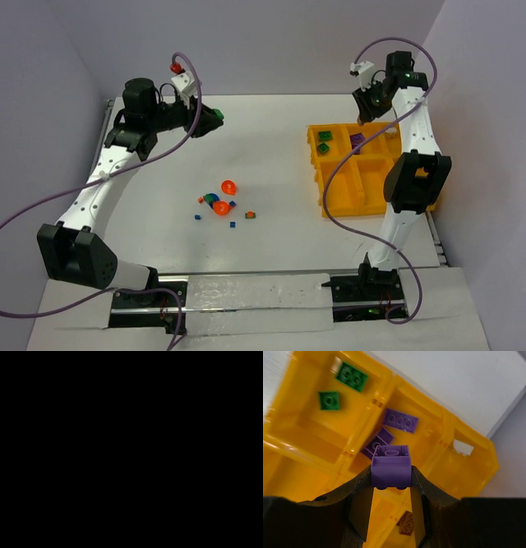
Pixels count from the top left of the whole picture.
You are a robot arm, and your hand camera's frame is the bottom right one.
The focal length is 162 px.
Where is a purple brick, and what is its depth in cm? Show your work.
Position in the image: (391, 466)
Edge pixels: (371, 466), (411, 466)
Size in pixels = 411 − 371 = 40 px
Actual size ≈ 3.2 cm
Depth = focal length × actual size ÷ size in pixels = 162 × 3.2 ÷ 40 = 13.0 cm
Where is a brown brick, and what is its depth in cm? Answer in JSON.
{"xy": [406, 524], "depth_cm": 37.4}
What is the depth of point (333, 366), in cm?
26.8
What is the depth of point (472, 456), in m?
0.333
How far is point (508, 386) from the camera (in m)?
0.329
